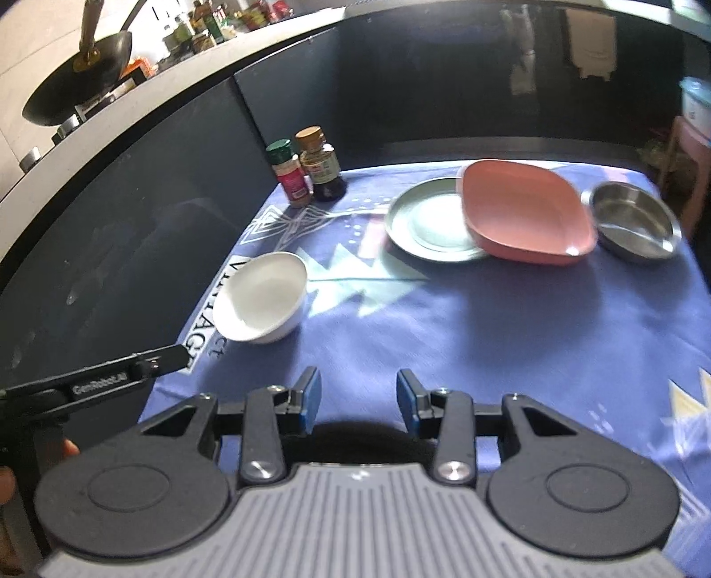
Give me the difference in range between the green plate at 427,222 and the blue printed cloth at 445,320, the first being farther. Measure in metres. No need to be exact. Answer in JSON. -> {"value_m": 0.08}
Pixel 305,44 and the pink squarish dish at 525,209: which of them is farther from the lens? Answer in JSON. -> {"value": "pixel 305,44"}
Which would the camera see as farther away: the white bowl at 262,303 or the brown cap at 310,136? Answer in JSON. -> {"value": "brown cap"}
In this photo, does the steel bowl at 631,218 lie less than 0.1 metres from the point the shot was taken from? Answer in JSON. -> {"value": false}
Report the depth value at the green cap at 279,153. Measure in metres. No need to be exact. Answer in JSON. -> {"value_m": 0.41}
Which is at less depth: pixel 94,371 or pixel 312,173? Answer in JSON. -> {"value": "pixel 94,371"}
